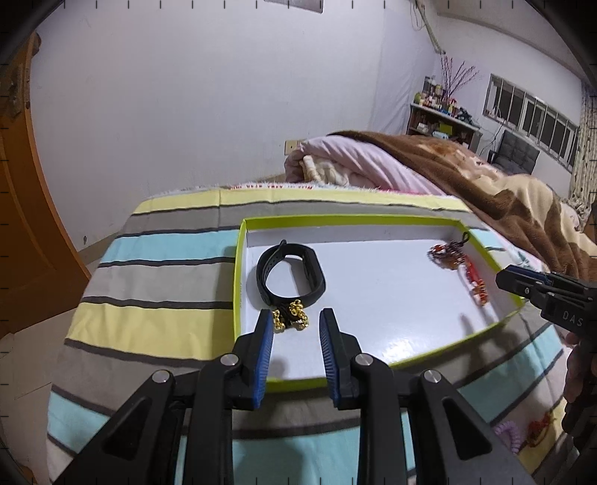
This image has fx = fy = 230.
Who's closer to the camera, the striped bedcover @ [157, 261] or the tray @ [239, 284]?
the tray
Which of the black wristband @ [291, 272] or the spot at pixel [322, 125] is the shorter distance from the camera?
the black wristband @ [291, 272]
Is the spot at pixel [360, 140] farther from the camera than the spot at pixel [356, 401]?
yep
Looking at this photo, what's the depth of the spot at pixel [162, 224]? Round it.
roughly 25 centimetres
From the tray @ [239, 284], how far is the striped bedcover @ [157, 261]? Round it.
roughly 11 centimetres
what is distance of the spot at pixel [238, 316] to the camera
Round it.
roughly 14 centimetres
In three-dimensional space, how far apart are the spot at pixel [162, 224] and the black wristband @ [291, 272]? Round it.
roughly 18 centimetres
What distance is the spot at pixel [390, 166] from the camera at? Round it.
roughly 49 centimetres
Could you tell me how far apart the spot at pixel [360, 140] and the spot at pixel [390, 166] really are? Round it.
roughly 15 centimetres
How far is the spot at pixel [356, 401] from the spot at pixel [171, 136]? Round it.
roughly 115 centimetres
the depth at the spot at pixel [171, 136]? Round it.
roughly 85 centimetres
